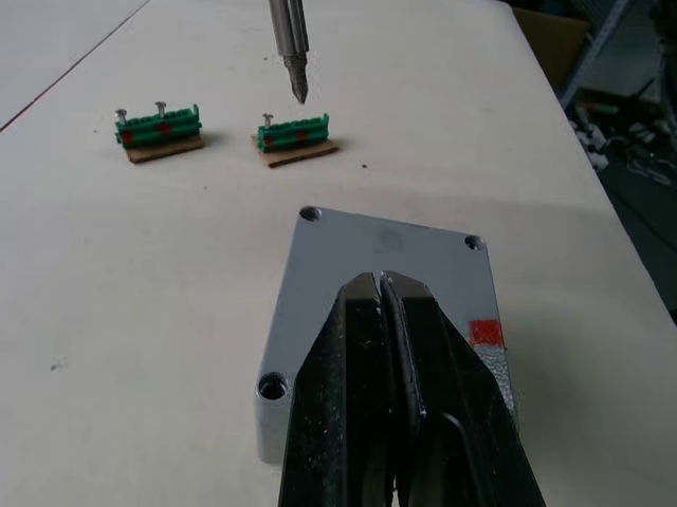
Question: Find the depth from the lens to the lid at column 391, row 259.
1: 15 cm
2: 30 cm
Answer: 1

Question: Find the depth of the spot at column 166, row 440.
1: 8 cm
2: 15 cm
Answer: 2

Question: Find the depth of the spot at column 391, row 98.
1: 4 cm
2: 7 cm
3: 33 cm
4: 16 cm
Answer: 3

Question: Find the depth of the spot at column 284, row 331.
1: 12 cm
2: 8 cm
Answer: 1

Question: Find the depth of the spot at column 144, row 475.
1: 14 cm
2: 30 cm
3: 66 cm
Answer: 1

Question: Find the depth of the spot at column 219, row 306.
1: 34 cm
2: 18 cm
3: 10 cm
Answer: 2

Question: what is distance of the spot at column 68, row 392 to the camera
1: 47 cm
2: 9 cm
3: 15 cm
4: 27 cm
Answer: 3

